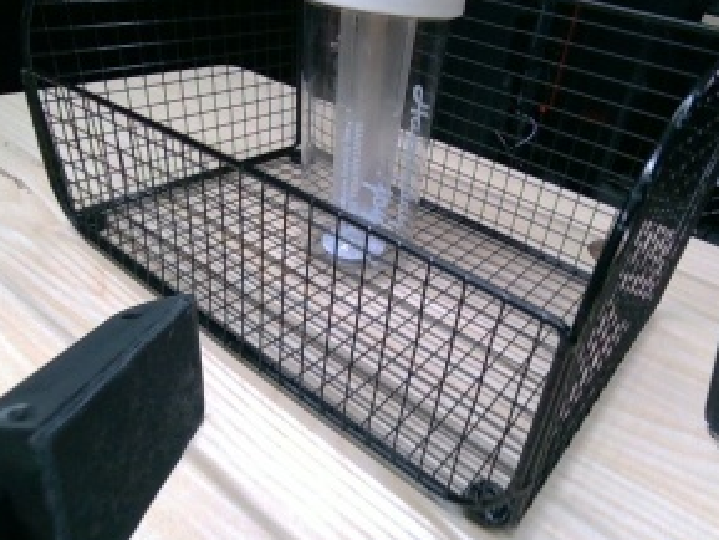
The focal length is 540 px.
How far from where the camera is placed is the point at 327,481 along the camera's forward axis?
0.221 metres

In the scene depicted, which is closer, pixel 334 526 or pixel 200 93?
pixel 334 526

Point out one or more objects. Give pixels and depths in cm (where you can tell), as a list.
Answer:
- tumbler [371,113]: 27.1 cm
- basket [371,312]

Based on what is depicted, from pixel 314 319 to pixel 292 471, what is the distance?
0.311ft

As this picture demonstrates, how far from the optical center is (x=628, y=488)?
0.226m

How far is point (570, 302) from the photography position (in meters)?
0.333

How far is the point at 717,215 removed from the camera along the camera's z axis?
187.5 centimetres

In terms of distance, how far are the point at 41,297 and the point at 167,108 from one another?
12.34 inches

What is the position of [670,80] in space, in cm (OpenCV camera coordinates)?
(90.5, -55.1, 150.6)

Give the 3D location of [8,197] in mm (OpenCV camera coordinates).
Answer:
(-239, -49, 387)

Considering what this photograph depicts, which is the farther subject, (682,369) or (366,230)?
(682,369)

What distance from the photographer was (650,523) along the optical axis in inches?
8.37

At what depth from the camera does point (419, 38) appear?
25.6cm

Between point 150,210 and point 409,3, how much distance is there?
23.5 centimetres

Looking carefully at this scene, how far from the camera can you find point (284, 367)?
271 millimetres

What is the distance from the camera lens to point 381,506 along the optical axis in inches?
8.39

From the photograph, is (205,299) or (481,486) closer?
(481,486)

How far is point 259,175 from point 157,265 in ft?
0.499
